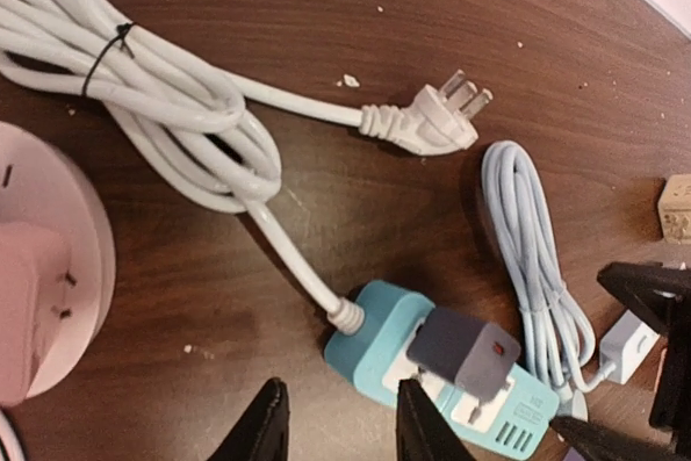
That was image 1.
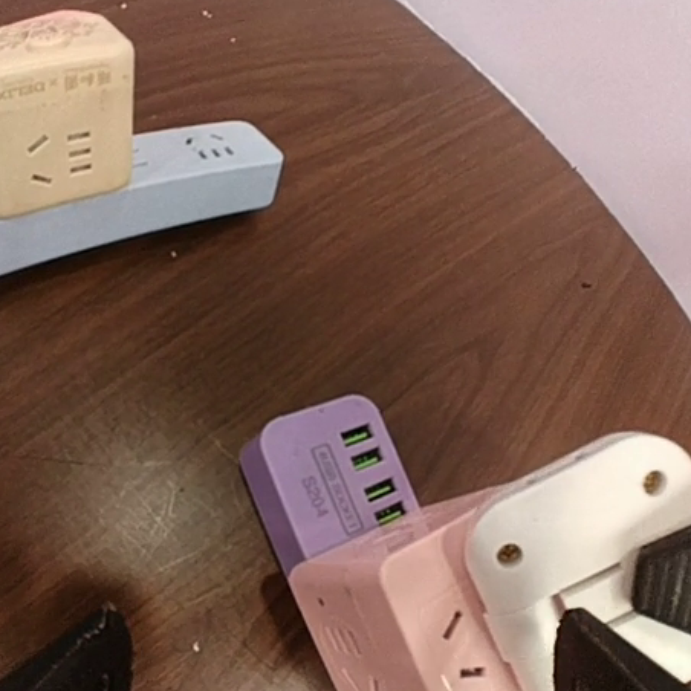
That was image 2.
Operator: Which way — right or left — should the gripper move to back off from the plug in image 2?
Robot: Right
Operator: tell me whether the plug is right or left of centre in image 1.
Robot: Right
